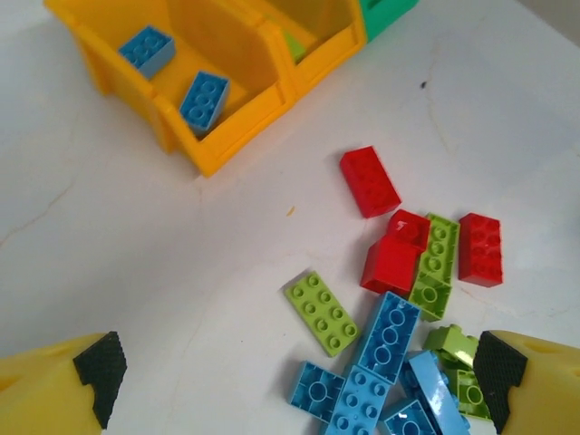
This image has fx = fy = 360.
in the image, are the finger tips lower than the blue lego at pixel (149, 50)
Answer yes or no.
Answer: yes
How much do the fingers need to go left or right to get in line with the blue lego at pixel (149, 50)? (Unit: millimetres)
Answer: left by 139 millimetres
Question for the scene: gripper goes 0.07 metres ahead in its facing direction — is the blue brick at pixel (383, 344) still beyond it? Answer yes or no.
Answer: yes
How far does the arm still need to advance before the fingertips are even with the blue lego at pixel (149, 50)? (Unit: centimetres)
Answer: roughly 30.6 centimetres
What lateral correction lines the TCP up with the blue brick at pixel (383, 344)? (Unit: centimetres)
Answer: right by 7.0 centimetres
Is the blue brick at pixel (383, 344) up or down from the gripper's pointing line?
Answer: down
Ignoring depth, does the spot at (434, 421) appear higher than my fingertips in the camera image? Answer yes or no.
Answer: no
